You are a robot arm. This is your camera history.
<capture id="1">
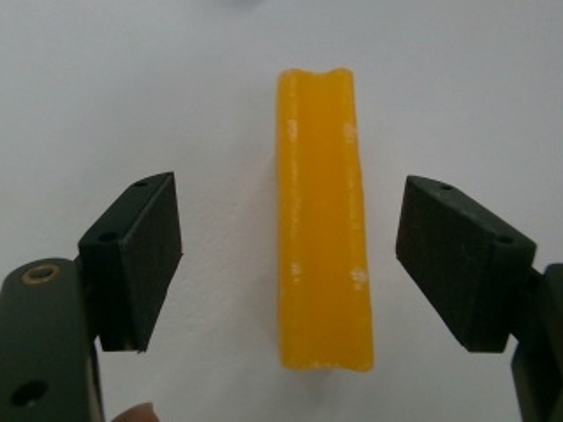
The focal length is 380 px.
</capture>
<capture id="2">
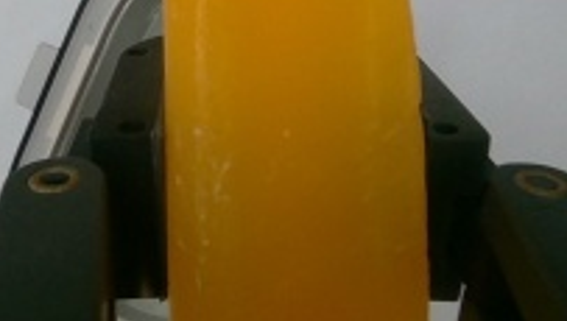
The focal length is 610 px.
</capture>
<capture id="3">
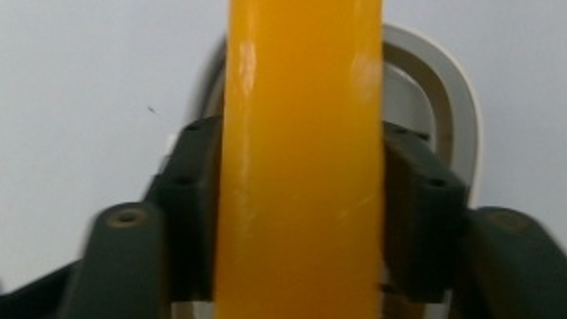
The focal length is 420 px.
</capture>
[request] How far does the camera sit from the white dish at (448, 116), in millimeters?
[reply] The camera is 173 millimetres from the white dish at (448, 116).
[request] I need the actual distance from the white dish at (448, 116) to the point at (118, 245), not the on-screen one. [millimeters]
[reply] Roughly 144 millimetres.
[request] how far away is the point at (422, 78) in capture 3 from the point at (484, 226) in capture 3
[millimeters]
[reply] Just about 112 millimetres.
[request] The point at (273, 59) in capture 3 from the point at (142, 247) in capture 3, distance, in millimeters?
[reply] Best guess: 42 millimetres.
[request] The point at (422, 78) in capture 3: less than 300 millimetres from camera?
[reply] Yes.
